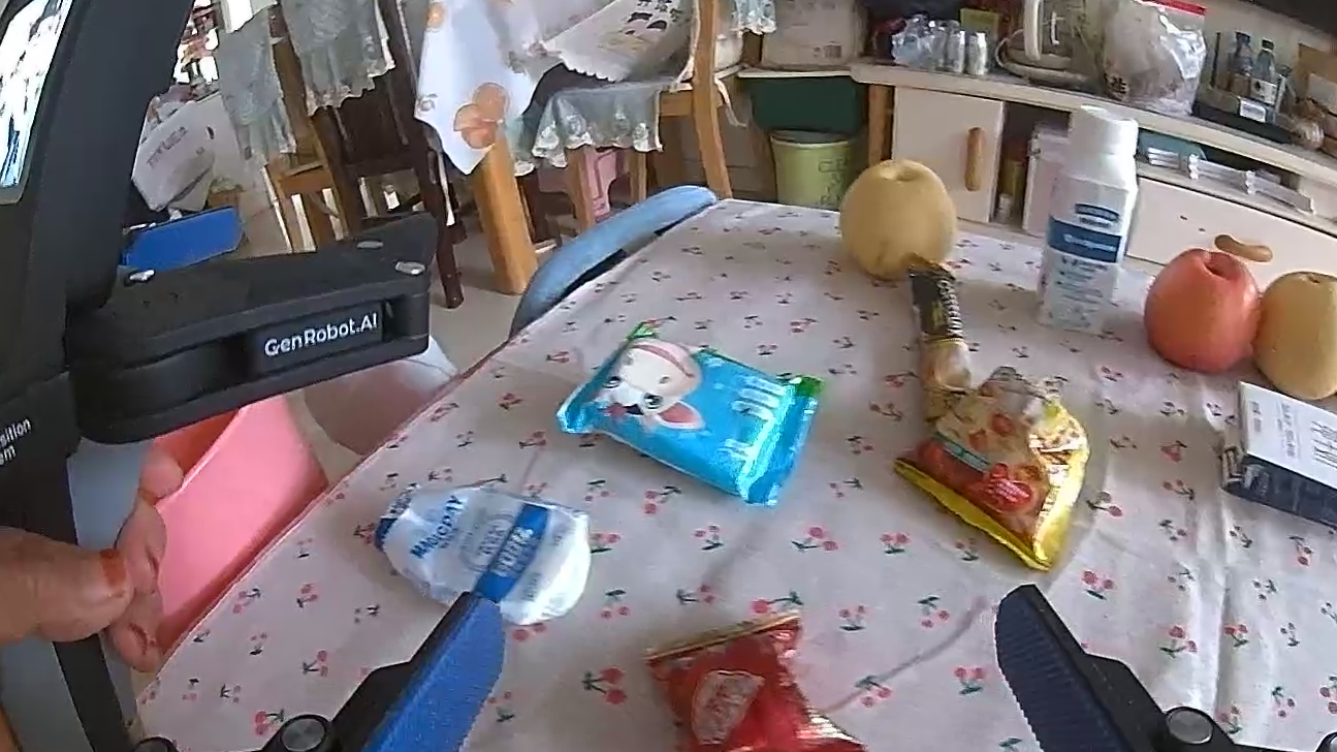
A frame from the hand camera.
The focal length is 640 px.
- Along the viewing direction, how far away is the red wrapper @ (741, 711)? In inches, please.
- Roughly 6.4 inches.
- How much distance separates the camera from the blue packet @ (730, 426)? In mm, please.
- Estimated at 274 millimeters.
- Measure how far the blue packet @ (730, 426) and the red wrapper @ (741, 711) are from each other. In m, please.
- Just about 0.136 meters.
